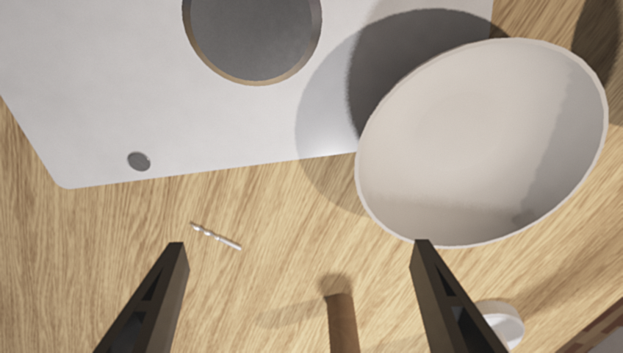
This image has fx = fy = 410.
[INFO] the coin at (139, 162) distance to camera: 34.4 cm
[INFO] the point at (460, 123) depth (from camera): 33.1 cm
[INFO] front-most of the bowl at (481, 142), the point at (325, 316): the bowl at (481, 142)
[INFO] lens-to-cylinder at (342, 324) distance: 42.4 cm
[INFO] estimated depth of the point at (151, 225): 38.9 cm
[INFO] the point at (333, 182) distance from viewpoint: 36.7 cm
